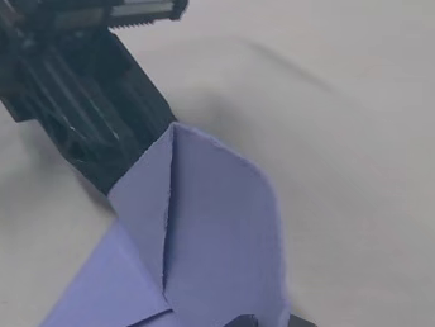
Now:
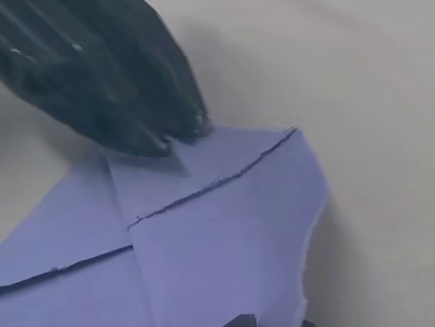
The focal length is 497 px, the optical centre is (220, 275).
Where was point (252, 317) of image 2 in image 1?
on the gripper
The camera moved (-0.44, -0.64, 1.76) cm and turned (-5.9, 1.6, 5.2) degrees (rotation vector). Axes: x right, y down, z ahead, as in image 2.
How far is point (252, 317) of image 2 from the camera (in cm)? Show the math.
Same point in image 1: it moves with the camera, so can't triangulate
Depth ~ 8.4 cm
